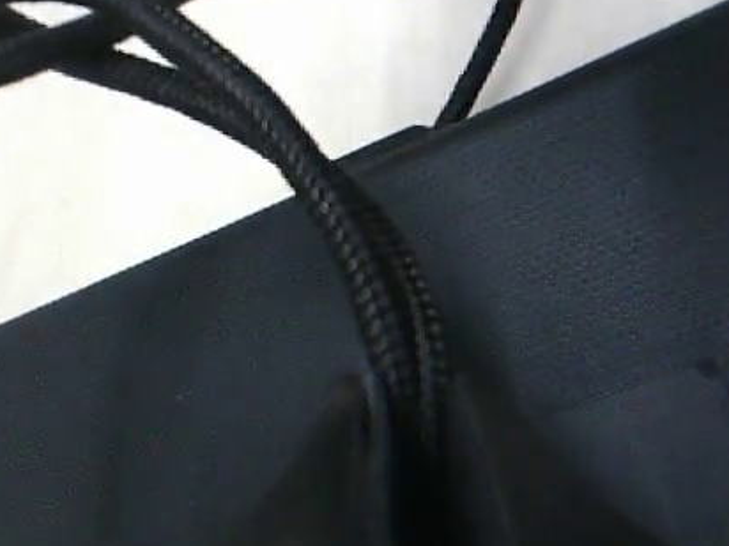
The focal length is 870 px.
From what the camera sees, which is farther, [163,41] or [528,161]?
[528,161]

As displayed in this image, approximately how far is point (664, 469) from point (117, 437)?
0.108 metres

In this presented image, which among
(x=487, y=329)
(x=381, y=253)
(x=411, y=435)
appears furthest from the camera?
(x=487, y=329)

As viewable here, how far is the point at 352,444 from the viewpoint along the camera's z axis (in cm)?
9.5

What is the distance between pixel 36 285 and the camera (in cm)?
30.5

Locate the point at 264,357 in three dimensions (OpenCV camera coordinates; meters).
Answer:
(-0.020, 0.017, 0.173)

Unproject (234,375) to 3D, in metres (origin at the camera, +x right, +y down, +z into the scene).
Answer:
(-0.026, 0.020, 0.175)

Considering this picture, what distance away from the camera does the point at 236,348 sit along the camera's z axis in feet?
0.579

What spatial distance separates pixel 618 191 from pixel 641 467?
0.158 feet

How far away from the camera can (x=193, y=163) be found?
0.957 feet

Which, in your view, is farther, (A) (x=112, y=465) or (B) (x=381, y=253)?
(A) (x=112, y=465)

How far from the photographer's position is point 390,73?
26.8 cm

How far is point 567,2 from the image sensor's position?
24.8cm

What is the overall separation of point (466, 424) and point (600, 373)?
2.17 inches

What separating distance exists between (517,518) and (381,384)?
0.037 meters

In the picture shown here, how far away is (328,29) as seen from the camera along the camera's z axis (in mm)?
284

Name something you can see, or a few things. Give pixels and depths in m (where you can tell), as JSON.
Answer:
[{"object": "black case", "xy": [646, 216], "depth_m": 0.150}, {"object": "black cord", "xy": [230, 94]}]

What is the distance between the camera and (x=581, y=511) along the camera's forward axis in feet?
0.263
